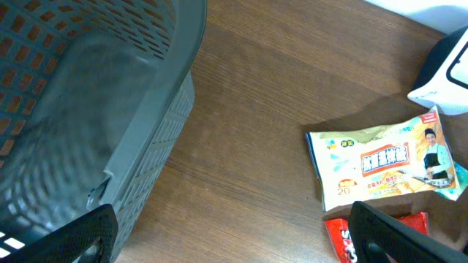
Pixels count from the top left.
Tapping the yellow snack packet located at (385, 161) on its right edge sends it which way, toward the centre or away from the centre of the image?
toward the centre
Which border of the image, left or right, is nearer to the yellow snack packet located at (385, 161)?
right
